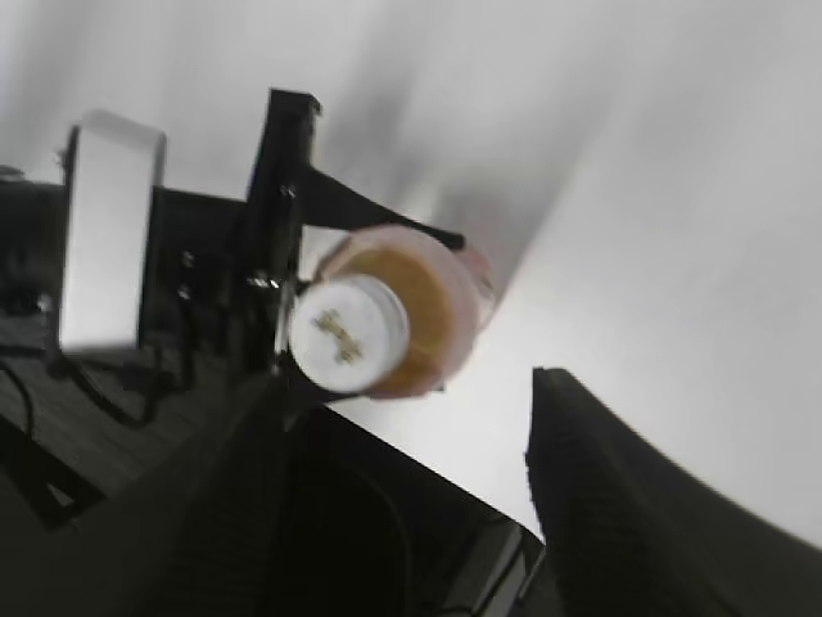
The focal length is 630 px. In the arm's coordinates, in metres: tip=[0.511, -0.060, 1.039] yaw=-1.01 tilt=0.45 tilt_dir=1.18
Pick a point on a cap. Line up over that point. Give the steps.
Cap: pixel (348, 329)
Spot straight below the gripper: (483, 337)
Offset right in the picture ≈ -0.026 m
Offset up in the picture ≈ 0.012 m
Picture right, in the arm's axes = (cos(yaw), sin(yaw)) = (cos(-1.01), sin(-1.01)) = (0.532, -0.847)
Picture up, in the arm's axes = (-sin(yaw), cos(yaw)) = (0.847, 0.532)
Move = offset right · picture right + offset up · picture up = -0.026 · (0.532, -0.847) + 0.012 · (0.847, 0.532) = (-0.004, 0.028) m
Goal = tip + move = (0.511, -0.060) + (-0.004, 0.028) = (0.507, -0.032) m
Distance to move = √((-0.004)² + 0.028²) = 0.028 m
Lined up before the move (within 0.02 m)? 0.028 ≥ 0.02, so no
